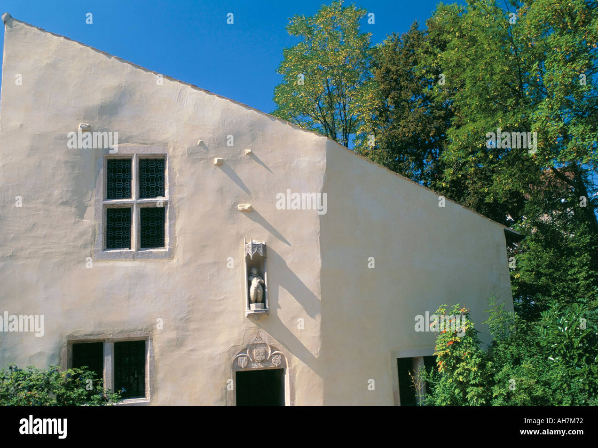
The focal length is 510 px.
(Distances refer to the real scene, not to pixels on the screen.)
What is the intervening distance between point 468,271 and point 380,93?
13363 mm

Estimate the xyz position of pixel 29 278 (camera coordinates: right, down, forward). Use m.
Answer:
(-5.17, 1.04, 9.91)

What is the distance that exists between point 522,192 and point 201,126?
10.9 meters

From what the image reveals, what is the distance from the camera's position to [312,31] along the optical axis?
90.1 ft

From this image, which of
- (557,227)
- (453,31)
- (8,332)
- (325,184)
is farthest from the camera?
(453,31)

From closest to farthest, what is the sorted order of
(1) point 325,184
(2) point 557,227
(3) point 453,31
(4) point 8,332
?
1. (4) point 8,332
2. (1) point 325,184
3. (2) point 557,227
4. (3) point 453,31

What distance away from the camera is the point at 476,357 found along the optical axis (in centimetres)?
1034

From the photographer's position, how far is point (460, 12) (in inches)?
749

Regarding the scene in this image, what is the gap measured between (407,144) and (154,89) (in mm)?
13894

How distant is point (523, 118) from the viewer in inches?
589

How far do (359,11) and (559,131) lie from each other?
16.7m

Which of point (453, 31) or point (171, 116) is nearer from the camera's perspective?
point (171, 116)

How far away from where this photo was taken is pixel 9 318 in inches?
382

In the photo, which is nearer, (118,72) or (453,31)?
(118,72)

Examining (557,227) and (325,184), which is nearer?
(325,184)

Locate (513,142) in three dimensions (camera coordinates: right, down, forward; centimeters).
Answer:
(650, -248, 1559)

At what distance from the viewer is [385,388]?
11.2 meters

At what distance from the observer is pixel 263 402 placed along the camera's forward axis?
11.4m

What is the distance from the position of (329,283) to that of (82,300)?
4975 mm

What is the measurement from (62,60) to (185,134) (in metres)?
3.00

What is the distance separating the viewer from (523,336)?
1125 cm

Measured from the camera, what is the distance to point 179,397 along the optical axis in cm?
992

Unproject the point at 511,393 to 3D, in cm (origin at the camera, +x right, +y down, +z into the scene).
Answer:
(407, 326, 984)
